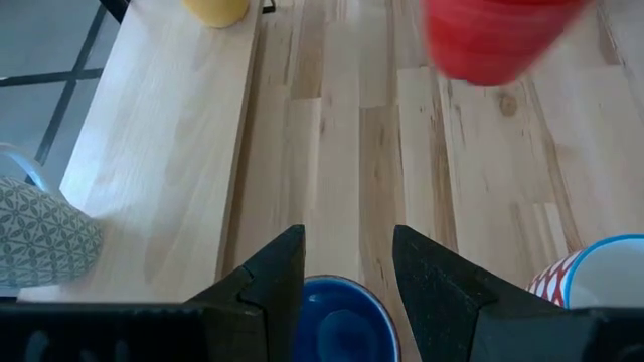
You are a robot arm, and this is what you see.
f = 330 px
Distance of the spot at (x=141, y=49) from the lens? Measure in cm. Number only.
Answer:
40.3
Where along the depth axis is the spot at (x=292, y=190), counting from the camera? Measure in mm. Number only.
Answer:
341
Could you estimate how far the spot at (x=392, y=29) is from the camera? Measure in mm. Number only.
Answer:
401
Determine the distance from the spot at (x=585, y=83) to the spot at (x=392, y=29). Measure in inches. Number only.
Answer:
8.4
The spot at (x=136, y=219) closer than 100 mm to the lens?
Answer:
No.
